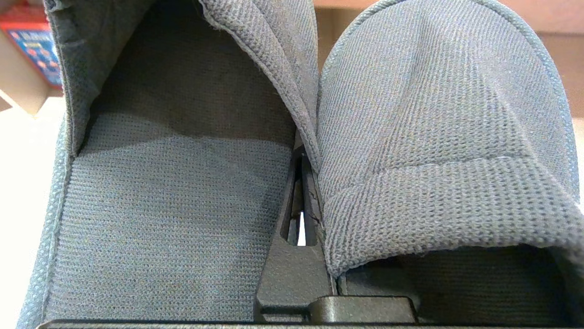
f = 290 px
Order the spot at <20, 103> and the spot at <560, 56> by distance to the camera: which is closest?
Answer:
The spot at <20, 103>
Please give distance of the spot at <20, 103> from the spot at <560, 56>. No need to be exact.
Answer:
61 inches
